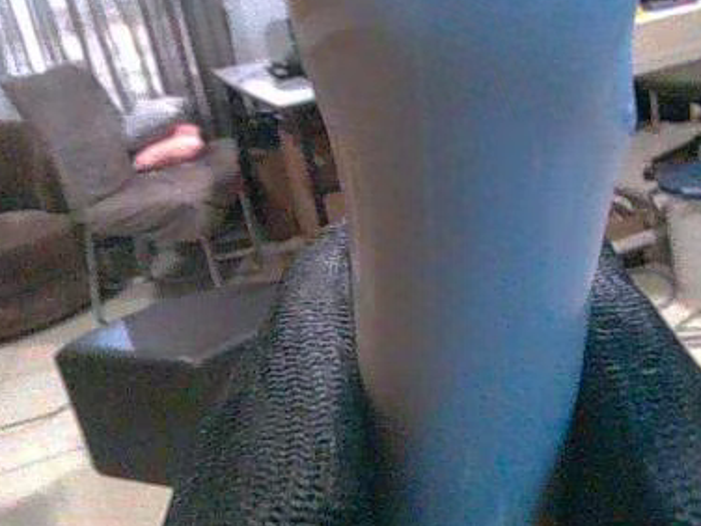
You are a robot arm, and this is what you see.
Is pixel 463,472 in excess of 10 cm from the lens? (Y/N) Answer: N
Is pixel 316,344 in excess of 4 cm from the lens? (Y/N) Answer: Y
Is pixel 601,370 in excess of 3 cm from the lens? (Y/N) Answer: Y
